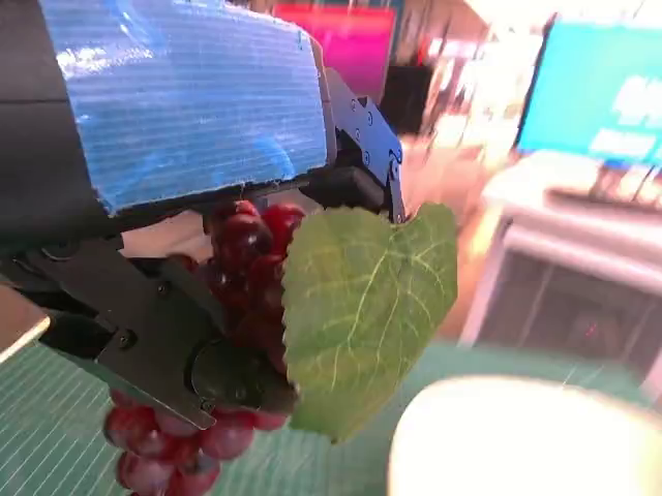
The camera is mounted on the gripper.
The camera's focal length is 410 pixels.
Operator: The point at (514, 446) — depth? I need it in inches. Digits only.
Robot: 11.7
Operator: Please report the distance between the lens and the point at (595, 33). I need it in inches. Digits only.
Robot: 39.6
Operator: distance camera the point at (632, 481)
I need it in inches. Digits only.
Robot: 11.1
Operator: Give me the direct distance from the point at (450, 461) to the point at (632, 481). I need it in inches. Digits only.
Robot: 5.1
